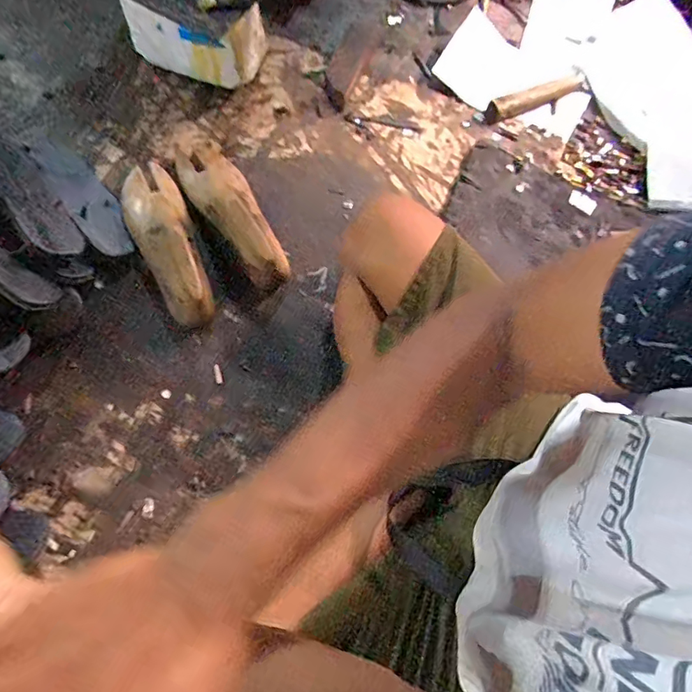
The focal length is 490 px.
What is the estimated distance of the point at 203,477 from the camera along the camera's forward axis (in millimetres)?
631

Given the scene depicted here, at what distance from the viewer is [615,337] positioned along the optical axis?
0.234m

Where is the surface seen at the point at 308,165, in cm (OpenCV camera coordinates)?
(-5.6, -26.9, 73.0)

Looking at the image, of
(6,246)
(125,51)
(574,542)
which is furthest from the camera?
(125,51)

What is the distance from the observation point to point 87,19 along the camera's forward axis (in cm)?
73.7

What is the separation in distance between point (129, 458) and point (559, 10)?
37.13 inches

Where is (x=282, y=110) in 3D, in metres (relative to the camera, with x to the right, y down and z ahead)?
(-0.098, -0.366, 0.758)

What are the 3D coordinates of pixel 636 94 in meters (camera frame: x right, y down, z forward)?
(0.467, -0.405, 0.785)

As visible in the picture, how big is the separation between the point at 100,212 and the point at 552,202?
64.3cm

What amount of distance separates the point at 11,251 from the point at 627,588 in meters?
0.683

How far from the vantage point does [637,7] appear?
0.764 meters

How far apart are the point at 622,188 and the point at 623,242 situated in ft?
0.331

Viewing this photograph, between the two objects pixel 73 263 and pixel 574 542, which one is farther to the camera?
pixel 73 263

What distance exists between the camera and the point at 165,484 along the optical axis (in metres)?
0.627

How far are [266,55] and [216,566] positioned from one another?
0.774m

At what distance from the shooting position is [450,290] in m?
0.524

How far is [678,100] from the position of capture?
752mm

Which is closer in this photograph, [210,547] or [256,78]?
[210,547]

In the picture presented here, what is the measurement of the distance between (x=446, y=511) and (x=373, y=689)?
8.67 inches

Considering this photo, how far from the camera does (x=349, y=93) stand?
77.9cm

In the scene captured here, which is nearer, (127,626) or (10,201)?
(127,626)

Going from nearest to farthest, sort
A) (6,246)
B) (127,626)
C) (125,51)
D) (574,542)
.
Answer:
(127,626), (574,542), (6,246), (125,51)

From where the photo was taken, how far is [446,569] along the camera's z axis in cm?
47.2
